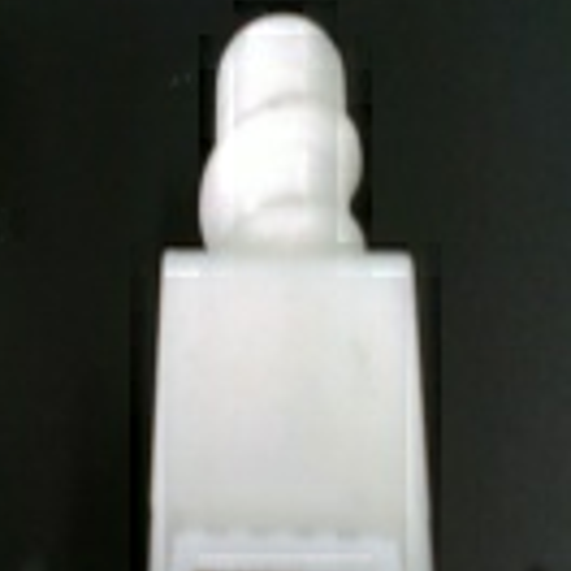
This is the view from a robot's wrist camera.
1. What distance is the surface at [149, 382] from the camera at (mm)? Roughly is fine.
109
2. Could you estimate how far the surface at [525, 430] is from the camera (mm)? Roughly is fine.
110
3. Measure the straight-line distance from the surface at [473, 144] to the surface at [525, 430]. Give it in mm. Roughly is fine.
30
